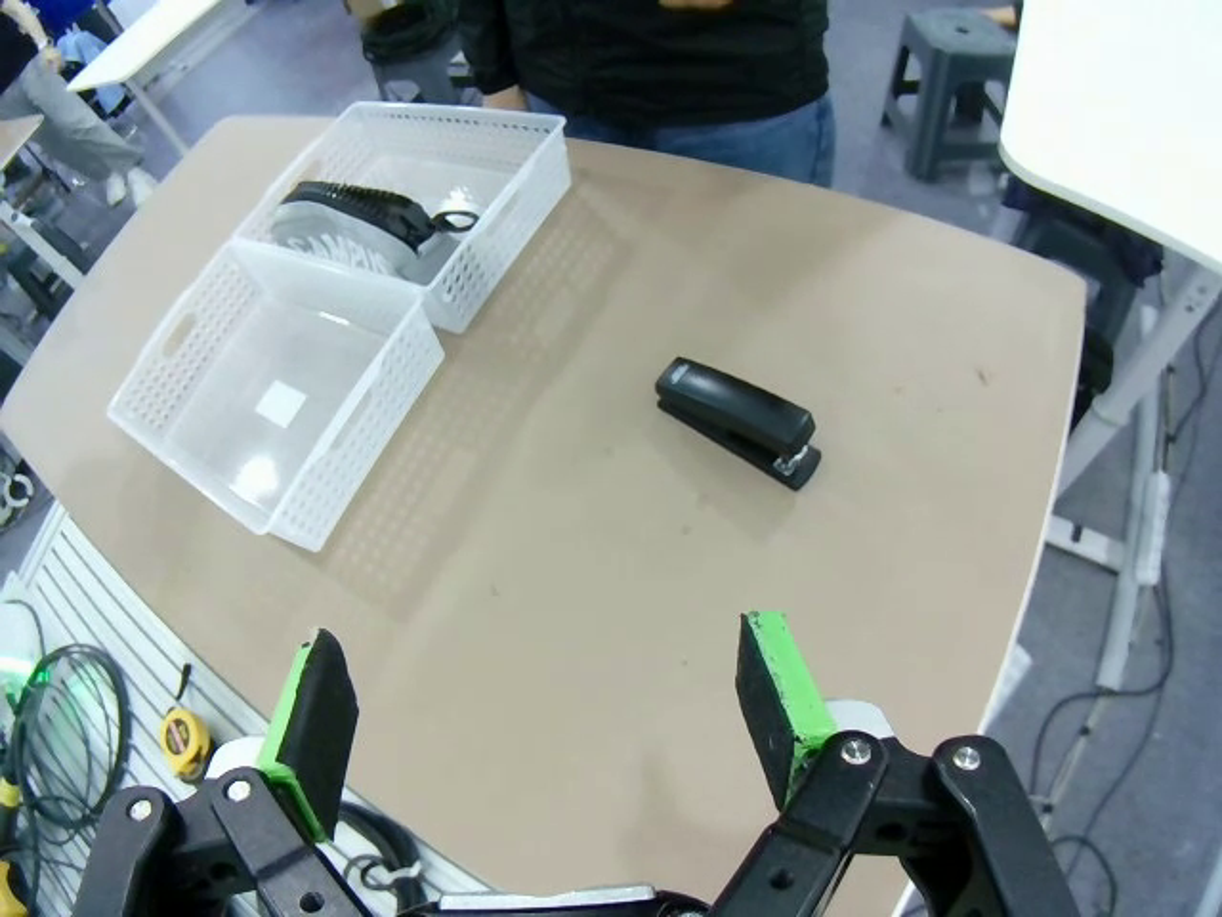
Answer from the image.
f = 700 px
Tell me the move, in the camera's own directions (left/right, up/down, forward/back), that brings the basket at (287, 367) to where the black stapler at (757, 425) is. 38.9 centimetres right; 6.8 centimetres down; 17.2 centimetres back
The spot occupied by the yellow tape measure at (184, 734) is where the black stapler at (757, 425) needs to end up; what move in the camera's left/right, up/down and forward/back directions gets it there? 52.2 centimetres left; 29.4 centimetres down; 15.8 centimetres forward
